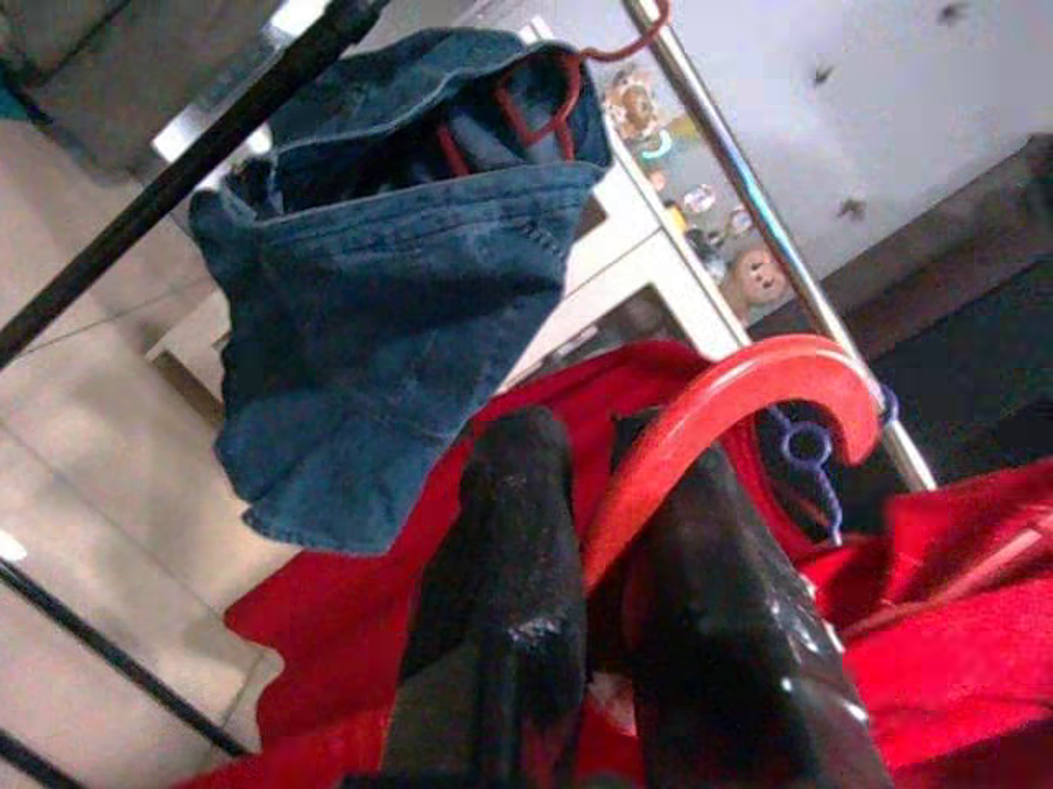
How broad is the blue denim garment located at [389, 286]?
8.8 in.
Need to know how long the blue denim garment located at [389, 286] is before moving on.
16.0 in.
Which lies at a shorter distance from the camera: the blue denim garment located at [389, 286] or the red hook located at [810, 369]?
The red hook.
